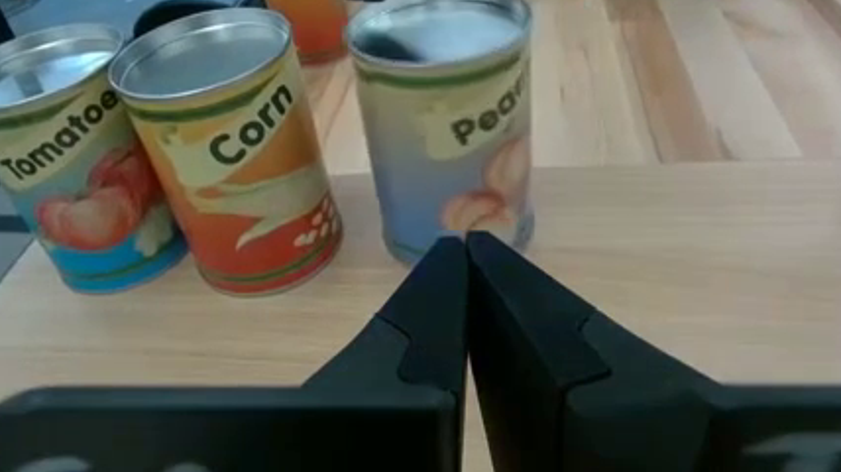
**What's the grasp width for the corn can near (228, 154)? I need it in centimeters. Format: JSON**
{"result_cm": 6.1}

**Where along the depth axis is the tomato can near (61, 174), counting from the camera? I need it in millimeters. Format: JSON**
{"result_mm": 239}

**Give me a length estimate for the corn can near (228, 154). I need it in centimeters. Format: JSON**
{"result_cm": 11.7}

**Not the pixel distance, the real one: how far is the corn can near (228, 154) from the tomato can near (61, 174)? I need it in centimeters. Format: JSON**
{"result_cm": 7.0}

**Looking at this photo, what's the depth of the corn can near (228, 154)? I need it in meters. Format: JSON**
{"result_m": 0.224}

